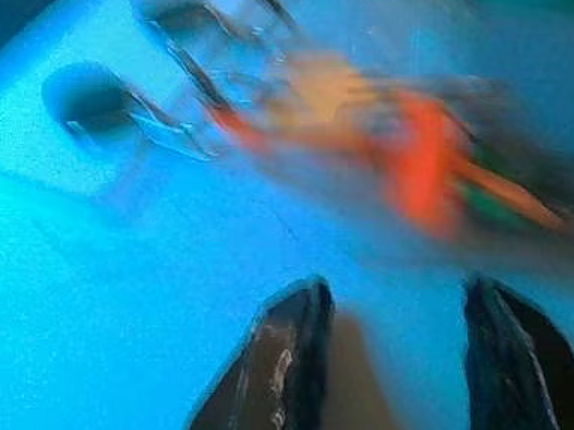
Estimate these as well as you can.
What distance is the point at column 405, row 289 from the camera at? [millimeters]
It's about 117mm away.
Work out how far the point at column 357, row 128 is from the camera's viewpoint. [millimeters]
Somewhere near 136mm.
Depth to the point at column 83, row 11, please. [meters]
Maybe 0.193m.
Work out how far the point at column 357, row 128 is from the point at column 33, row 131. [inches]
The distance is about 3.3in.
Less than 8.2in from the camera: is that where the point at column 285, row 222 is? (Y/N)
Y
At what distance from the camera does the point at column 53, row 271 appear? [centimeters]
Depth: 13.2cm.
